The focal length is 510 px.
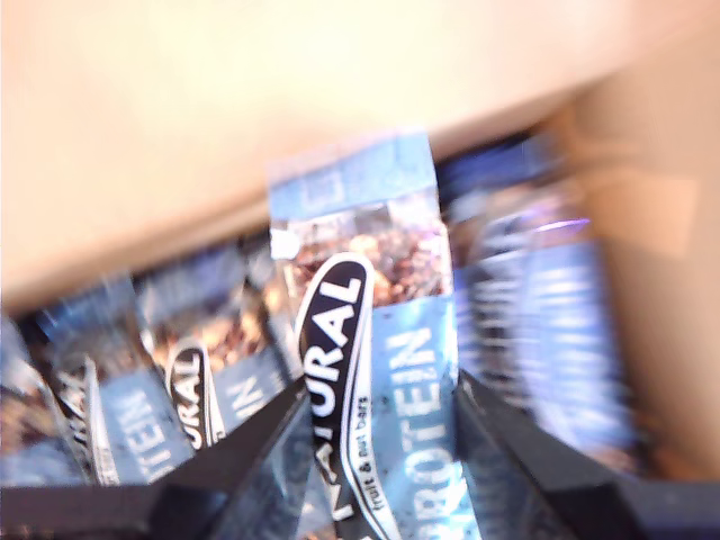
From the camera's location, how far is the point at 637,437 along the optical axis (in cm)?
18.2

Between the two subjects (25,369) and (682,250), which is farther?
(25,369)

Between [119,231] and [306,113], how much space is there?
57mm

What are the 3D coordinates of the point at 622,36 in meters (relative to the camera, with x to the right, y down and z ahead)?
(0.068, -0.064, 0.137)

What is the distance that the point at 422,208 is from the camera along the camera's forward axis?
0.374 ft

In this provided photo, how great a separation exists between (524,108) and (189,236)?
10.7 cm

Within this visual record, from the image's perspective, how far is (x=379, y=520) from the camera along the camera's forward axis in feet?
0.375

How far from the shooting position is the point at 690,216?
0.137 m

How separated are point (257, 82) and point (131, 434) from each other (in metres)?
0.129

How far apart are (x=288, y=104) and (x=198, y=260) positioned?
0.276 ft

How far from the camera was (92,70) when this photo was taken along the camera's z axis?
114 millimetres

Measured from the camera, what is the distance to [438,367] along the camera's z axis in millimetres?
112

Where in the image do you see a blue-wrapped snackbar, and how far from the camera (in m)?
(377, 243), 0.111 m

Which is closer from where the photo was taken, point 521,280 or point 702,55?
point 702,55

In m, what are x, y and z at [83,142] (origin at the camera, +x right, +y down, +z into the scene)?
(-0.067, -0.032, 0.121)

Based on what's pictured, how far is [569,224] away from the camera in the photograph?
6.84 inches

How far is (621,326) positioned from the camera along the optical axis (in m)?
0.180

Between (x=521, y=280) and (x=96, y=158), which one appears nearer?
(x=96, y=158)
